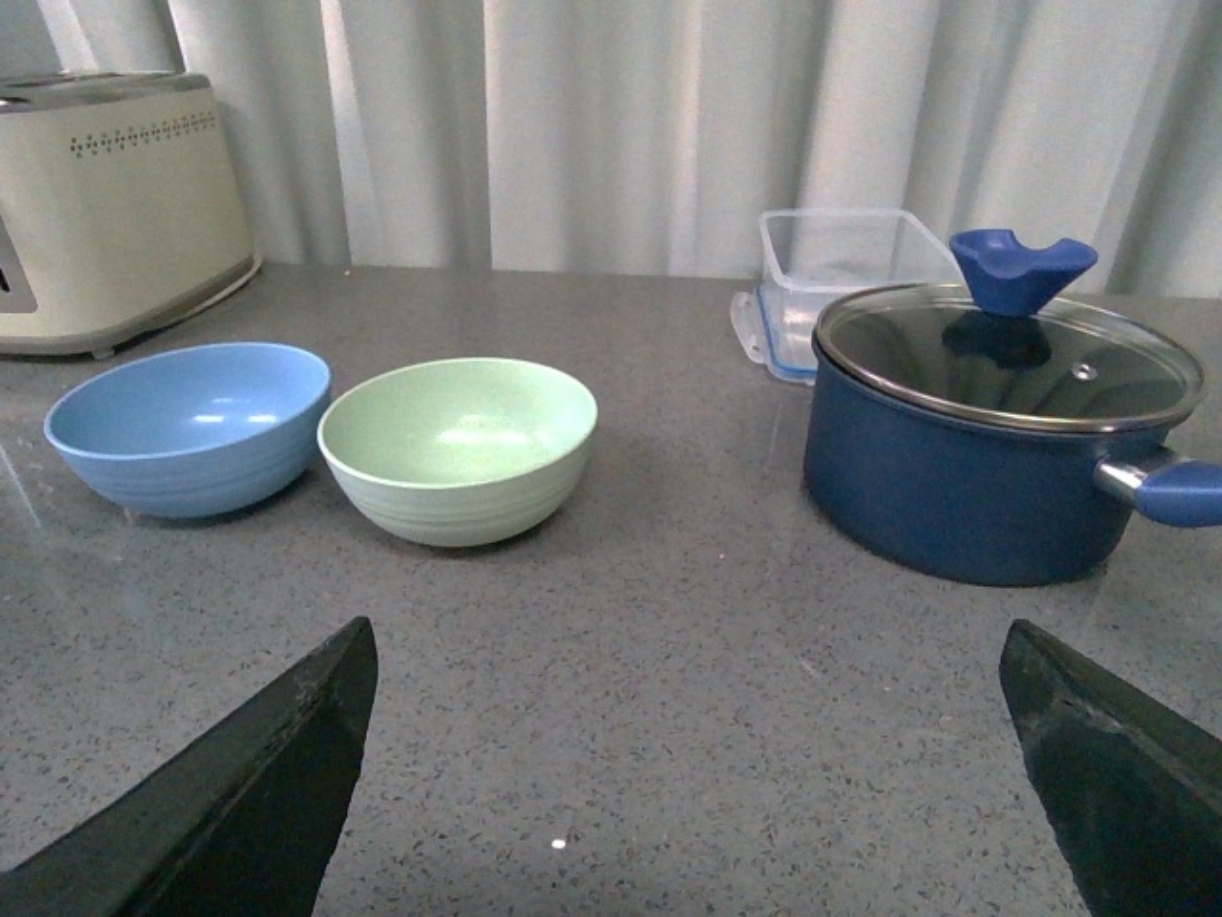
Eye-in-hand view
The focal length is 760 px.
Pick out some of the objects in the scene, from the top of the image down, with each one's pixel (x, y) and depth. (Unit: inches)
cream toaster: [123, 216], 22.3 in
clear plastic container: [814, 258], 28.4 in
blue bowl: [216, 428], 17.6 in
green bowl: [474, 449], 17.0 in
dark blue pot: [928, 491], 13.1 in

